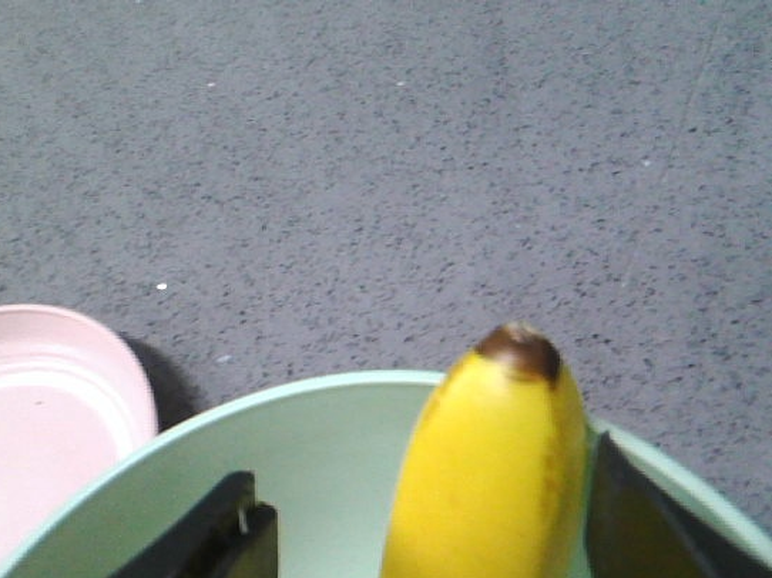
For the fingers to line up with the bowl at pixel 324,440, the hand should shift 2.7 centimeters left.
Straight-line range from the fingertips to the plate at pixel 57,405: 25.0 centimeters.
From the end effector fingertips to the banana it is 1.8 centimeters.
The approach depth from the fingertips to the bowl at pixel 324,440 is about 6.4 centimeters.
